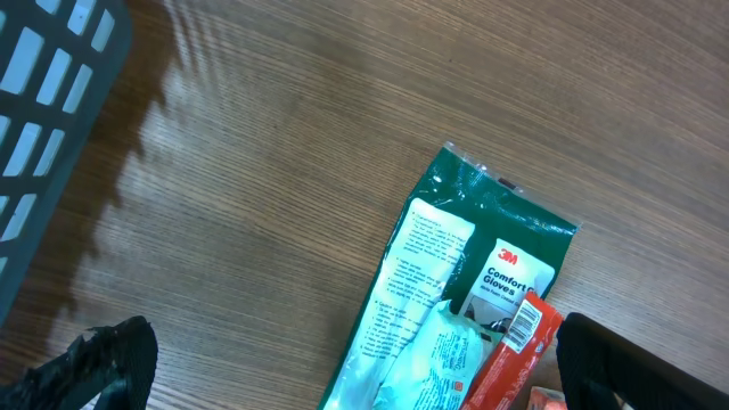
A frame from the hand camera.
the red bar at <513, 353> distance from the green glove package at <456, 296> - 5.3cm
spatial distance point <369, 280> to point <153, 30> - 23.0cm
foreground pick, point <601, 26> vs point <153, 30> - Point <153, 30>
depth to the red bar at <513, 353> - 23.9cm
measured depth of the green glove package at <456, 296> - 27.2cm
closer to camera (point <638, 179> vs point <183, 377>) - Point <183, 377>
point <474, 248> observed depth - 27.1cm
